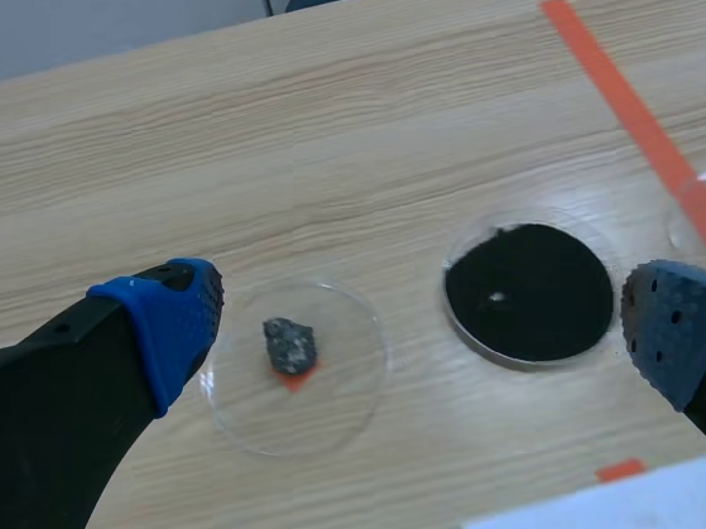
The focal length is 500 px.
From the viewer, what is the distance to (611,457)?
8.13 inches

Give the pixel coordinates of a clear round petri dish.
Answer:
[349,392]

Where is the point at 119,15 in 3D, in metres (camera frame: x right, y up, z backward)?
(-0.401, 0.429, -0.882)

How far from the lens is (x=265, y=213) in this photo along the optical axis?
30.9 centimetres

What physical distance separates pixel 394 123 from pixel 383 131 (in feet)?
0.035

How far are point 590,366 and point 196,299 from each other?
0.641ft

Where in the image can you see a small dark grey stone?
[289, 345]

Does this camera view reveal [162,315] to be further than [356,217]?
No

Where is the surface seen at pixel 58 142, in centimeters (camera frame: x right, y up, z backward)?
(-21.5, 9.0, -37.4)

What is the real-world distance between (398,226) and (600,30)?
0.731 ft

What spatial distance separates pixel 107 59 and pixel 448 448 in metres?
0.405

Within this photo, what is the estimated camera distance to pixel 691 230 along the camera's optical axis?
0.847 feet

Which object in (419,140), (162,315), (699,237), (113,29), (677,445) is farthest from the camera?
(113,29)

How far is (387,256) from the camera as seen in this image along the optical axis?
0.279m

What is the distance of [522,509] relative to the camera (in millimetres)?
201

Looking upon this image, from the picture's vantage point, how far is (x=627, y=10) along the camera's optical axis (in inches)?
14.25

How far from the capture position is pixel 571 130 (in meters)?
0.309

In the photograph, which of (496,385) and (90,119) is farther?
(90,119)

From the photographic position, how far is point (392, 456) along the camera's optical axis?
22.2 centimetres
